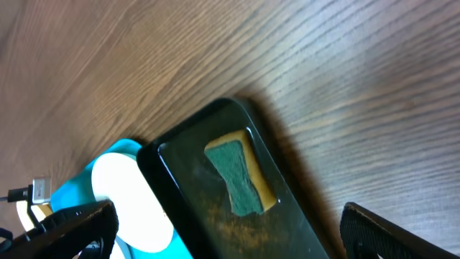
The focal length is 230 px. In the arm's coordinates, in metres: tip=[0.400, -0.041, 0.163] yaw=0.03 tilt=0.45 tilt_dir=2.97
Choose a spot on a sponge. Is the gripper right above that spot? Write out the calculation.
Sponge: pixel (228, 153)
Where the gripper would land: (299, 113)
Offset right in the image ≈ -0.066 m
Offset up in the image ≈ -0.046 m
Image right, in the arm's axes = (cos(yaw), sin(yaw)) = (cos(0.03), sin(0.03)) = (1.000, 0.030)
Image up, in the arm's axes = (-sin(yaw), cos(yaw)) = (-0.030, 1.000)
Move = offset right × image right + offset up × image up = -0.066 × (1.000, 0.030) + (-0.046) × (-0.030, 1.000) = (-0.065, -0.048) m
Goal = tip + move = (0.400, -0.041) + (-0.065, -0.048) = (0.335, -0.089) m
Length of the move = √((-0.065)² + (-0.048)²) = 0.081 m
Lined up (within 0.02 m)? 0.081 ≥ 0.02, so no
